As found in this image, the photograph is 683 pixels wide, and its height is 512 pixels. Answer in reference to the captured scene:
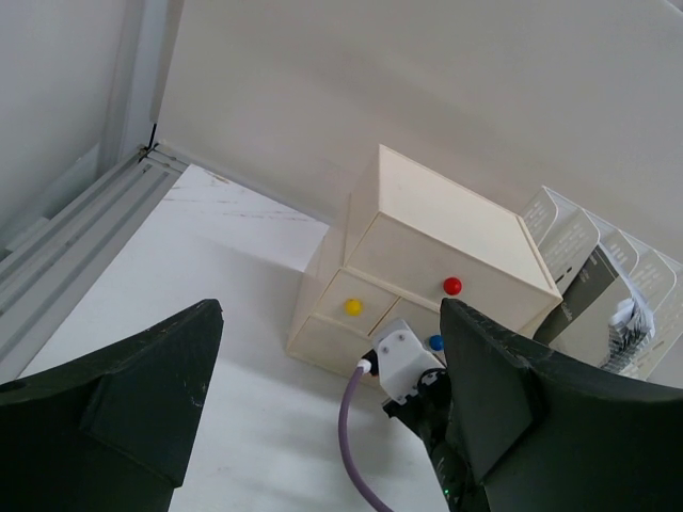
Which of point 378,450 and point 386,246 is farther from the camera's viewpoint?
point 378,450

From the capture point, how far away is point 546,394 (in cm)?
7.0

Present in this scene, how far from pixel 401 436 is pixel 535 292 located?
24.2 cm

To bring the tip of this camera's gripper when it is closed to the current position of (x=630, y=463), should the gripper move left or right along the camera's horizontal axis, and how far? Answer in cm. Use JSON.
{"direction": "right", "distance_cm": 4.3}

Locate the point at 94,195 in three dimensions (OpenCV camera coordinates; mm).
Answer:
(-357, -95, 591)

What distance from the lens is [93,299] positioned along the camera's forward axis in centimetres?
46.1

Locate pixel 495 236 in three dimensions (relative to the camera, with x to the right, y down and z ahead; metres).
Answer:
(0.176, -0.030, 0.485)

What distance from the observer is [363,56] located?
640 millimetres

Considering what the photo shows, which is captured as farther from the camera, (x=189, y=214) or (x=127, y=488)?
(x=189, y=214)

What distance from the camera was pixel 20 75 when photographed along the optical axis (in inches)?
17.93

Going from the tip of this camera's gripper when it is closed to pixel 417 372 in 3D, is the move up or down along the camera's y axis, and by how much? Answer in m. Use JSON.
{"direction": "down", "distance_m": 0.090}

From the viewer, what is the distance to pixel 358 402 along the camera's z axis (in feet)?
1.734

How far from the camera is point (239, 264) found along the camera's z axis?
0.608 m

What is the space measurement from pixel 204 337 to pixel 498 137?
0.689m

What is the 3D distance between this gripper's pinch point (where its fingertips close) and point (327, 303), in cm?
32.4

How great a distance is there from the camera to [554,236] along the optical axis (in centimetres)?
67.1

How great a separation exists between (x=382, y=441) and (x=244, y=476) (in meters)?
0.176

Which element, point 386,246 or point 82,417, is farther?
point 386,246

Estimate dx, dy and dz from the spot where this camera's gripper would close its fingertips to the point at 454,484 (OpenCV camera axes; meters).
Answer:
(0.095, 0.166, 0.188)

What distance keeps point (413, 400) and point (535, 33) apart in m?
0.554

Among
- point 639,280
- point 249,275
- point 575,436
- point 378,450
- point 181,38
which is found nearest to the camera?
point 575,436

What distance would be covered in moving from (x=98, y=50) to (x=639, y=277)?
0.931m

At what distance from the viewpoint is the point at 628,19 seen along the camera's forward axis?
0.590 meters

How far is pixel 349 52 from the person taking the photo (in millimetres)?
638

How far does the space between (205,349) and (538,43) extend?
2.243 ft

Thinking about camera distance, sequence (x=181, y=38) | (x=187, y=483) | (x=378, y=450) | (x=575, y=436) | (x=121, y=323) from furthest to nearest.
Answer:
(x=181, y=38) → (x=378, y=450) → (x=121, y=323) → (x=187, y=483) → (x=575, y=436)

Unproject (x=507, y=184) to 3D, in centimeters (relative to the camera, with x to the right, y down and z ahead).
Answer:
(29.5, -14.1, 75.2)
